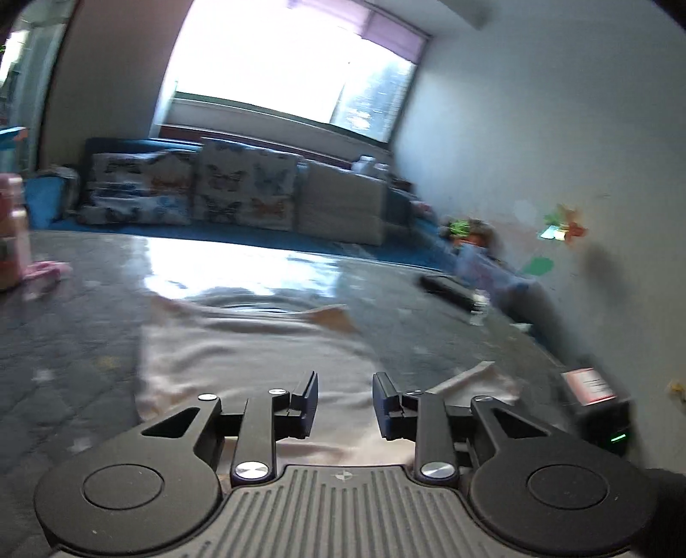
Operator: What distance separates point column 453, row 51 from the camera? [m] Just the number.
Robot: 2.02
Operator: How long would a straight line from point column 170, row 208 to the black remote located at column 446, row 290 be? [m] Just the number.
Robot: 1.36
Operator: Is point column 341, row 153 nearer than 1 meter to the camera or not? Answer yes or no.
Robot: No
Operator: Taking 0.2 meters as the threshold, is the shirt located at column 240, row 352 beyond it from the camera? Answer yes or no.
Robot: Yes
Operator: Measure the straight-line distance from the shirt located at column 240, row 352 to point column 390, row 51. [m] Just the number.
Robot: 3.10
